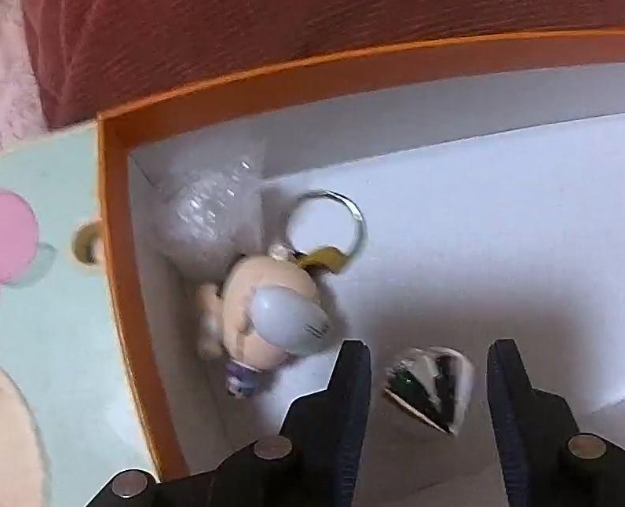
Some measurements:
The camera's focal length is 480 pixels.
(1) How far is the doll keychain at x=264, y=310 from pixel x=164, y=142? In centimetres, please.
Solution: 5.4 centimeters
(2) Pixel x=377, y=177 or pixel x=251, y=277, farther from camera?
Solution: pixel x=377, y=177
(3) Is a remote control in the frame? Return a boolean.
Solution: false
